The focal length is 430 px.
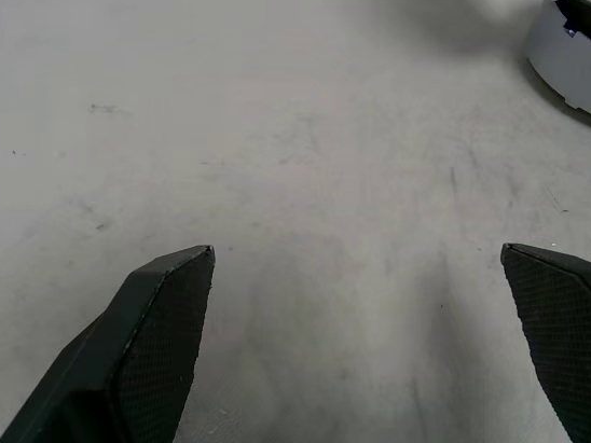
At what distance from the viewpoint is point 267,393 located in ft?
0.32

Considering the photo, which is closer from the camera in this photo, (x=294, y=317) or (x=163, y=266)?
(x=163, y=266)

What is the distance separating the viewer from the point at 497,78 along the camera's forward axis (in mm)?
165

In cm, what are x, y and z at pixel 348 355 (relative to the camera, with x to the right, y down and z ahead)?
(1.3, 3.3, 10.4)

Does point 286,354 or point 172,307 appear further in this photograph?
point 286,354

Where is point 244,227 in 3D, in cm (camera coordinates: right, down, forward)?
(-1.5, 0.2, 12.4)

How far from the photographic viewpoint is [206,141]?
0.14 m

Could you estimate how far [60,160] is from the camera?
134 millimetres

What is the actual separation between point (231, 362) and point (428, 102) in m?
0.12

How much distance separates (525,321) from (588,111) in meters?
0.10

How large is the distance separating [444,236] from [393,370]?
44mm

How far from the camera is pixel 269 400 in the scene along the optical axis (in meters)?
0.10

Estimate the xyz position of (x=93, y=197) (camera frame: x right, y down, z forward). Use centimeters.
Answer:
(-6.0, -0.7, 12.7)

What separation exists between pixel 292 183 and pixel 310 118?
0.098ft

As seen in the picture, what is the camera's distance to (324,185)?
134 millimetres

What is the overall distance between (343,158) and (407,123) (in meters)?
0.03

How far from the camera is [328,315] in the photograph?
4.32 inches

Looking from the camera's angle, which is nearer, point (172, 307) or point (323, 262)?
point (172, 307)

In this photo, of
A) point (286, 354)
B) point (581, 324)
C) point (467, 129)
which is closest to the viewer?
point (581, 324)

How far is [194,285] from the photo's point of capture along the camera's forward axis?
90 mm

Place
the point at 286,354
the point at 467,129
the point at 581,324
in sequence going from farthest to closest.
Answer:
the point at 467,129, the point at 286,354, the point at 581,324

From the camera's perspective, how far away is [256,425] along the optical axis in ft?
0.30
